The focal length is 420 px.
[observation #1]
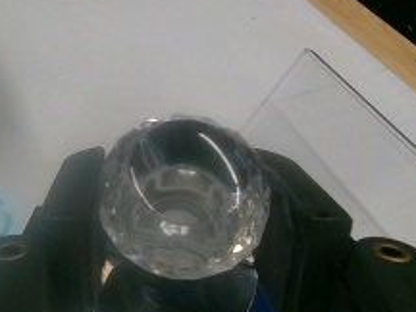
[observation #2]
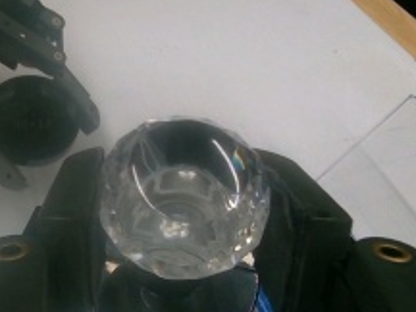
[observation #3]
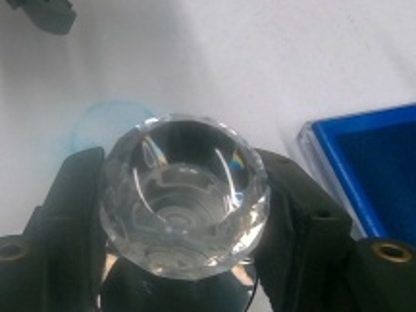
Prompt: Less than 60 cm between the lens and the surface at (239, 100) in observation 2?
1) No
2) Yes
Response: 2) Yes

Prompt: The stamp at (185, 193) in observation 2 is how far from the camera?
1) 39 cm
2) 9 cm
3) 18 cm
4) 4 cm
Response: 2) 9 cm

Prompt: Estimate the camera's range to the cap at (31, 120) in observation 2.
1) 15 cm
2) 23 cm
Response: 2) 23 cm

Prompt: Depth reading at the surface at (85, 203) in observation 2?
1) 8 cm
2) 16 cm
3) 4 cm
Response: 1) 8 cm

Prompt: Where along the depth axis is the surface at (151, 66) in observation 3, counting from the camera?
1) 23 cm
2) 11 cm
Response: 1) 23 cm

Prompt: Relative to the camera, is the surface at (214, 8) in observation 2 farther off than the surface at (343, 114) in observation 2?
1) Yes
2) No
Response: 1) Yes

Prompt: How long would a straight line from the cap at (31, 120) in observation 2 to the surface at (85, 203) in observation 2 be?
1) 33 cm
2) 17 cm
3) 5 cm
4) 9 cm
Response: 2) 17 cm

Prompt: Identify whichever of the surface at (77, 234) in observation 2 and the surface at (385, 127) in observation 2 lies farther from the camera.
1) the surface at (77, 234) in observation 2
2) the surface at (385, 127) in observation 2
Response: 2) the surface at (385, 127) in observation 2

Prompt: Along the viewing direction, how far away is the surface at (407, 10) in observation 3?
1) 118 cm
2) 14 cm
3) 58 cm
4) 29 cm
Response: 4) 29 cm

